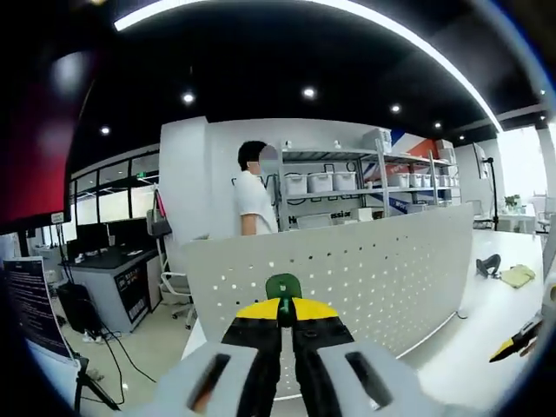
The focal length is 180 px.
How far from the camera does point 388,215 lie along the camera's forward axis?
233.6 cm

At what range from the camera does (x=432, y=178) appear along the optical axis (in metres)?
2.64

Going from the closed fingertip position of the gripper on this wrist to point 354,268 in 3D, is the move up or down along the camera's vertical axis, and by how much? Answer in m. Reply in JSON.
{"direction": "down", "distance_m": 0.030}

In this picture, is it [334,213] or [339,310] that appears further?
[334,213]

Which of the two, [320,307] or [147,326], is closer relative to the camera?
[320,307]

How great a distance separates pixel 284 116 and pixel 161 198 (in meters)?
2.25

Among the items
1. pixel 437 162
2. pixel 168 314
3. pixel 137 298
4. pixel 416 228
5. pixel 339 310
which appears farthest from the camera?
pixel 437 162

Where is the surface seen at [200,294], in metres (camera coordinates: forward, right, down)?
(0.211, -0.111, 0.109)

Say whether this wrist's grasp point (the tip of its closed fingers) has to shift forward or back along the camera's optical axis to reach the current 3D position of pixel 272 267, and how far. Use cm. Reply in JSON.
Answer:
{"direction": "forward", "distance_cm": 10.1}

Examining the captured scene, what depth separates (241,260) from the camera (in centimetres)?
21.9

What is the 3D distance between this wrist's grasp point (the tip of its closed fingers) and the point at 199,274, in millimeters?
139

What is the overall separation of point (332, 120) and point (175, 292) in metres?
3.38

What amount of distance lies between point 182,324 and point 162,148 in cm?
230.1

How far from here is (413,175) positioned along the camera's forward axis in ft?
8.35

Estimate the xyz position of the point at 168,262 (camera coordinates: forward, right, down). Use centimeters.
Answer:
(211.9, -157.6, 69.0)

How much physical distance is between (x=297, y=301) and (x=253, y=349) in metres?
0.05

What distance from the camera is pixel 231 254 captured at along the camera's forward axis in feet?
0.71

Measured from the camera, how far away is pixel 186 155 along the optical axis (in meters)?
2.16

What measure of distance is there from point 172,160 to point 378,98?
11.527 feet

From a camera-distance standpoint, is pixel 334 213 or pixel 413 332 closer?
pixel 413 332

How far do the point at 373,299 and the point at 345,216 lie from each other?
9.040ft

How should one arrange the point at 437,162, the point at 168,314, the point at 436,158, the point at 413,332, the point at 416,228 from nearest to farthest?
the point at 416,228 < the point at 413,332 < the point at 168,314 < the point at 437,162 < the point at 436,158

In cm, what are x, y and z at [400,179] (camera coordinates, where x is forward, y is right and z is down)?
(252.3, 190.9, -54.5)

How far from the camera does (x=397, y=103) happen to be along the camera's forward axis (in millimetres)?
2546

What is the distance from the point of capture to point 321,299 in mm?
239

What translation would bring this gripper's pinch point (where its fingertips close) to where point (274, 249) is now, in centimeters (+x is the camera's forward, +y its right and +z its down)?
(10.1, -0.9, -0.5)

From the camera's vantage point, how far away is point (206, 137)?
2.34m
